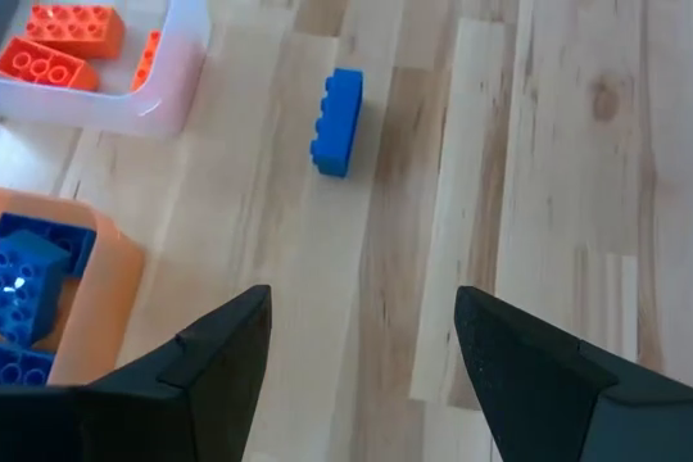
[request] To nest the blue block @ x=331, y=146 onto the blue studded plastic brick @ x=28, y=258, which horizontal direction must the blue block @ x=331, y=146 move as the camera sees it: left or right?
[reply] left
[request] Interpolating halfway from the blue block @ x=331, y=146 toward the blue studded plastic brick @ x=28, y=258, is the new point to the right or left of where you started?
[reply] left
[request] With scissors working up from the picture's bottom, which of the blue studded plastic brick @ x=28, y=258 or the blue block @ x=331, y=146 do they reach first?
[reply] the blue studded plastic brick
